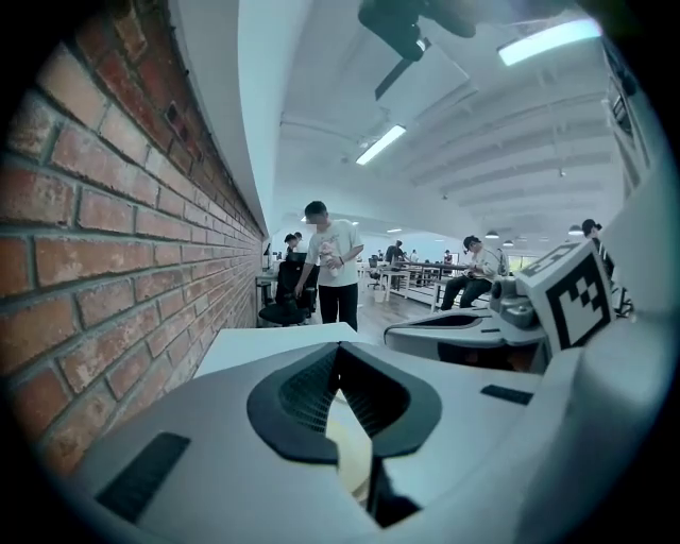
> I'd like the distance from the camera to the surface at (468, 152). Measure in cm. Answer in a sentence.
From where the picture was taken, the surface at (468, 152) is about 226.6 cm away.
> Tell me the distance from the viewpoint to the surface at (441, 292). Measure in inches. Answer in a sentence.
Relative to the camera, the surface at (441, 292) sits at a depth of 121.3 in.
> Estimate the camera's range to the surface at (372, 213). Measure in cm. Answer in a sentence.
The estimated depth of the surface at (372, 213) from the camera is 360.1 cm.
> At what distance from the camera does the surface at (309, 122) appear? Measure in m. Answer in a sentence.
The surface at (309, 122) appears at a camera distance of 1.615 m.
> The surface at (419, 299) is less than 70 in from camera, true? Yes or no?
No
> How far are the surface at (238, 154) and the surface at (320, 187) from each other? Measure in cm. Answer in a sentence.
The distance separating the surface at (238, 154) and the surface at (320, 187) is roughly 296.3 cm.
